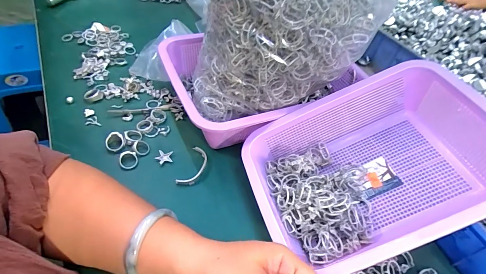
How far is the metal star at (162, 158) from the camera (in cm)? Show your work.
Opposite edges: (154, 158), (171, 158)
Actual size ≈ 2.4 cm
Apparent size = 171 − 154 = 17 px
Focal length ≈ 290 px
Depth = focal length × actual size / apparent size = 290 × 2.4 / 17 = 40.9 cm
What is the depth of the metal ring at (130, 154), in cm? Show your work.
Opposite edges: (118, 160), (138, 160)
Actual size ≈ 2.6 cm
Apparent size = 138 − 118 = 20 px
Depth = focal length × actual size / apparent size = 290 × 2.6 / 20 = 37.7 cm
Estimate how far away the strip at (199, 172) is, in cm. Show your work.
Opposite edges: (202, 149), (183, 185)
Actual size ≈ 5.7 cm
Apparent size = √((202 − 183)² + (185 − 149)²) = 41 px
Depth = focal length × actual size / apparent size = 290 × 5.7 / 41 = 40.3 cm
